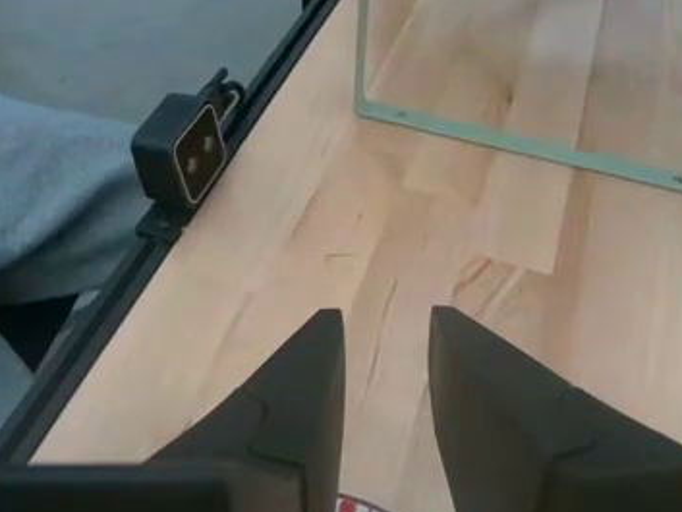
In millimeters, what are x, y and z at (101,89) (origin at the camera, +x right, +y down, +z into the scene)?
(-691, -479, 1775)

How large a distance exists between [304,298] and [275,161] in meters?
0.103

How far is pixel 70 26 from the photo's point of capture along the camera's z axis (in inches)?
77.82

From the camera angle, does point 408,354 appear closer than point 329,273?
Yes

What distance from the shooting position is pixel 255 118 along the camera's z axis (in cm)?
40.6

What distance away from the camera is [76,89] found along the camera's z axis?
5.827 feet

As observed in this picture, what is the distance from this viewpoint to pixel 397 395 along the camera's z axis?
11.56 inches

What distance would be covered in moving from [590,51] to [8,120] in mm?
571

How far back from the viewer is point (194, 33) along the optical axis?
6.362ft

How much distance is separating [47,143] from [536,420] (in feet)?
2.217

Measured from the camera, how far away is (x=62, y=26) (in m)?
1.977

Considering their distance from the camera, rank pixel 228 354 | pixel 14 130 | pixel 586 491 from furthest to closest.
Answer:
pixel 14 130, pixel 228 354, pixel 586 491

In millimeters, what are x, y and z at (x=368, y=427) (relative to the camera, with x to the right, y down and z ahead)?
(12, 77, 284)

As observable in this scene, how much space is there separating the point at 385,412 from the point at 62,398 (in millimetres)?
149

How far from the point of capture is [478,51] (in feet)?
1.490

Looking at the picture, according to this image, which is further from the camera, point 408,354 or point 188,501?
point 408,354

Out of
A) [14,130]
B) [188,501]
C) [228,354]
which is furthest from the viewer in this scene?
[14,130]

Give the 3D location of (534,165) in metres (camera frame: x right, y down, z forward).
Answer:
(0.119, -0.056, 0.384)

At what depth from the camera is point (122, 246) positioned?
25.98 inches

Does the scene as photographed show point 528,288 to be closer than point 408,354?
No

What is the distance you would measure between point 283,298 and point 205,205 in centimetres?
8.0

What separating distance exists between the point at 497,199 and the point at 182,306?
0.615ft

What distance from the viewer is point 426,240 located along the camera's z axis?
0.348 m
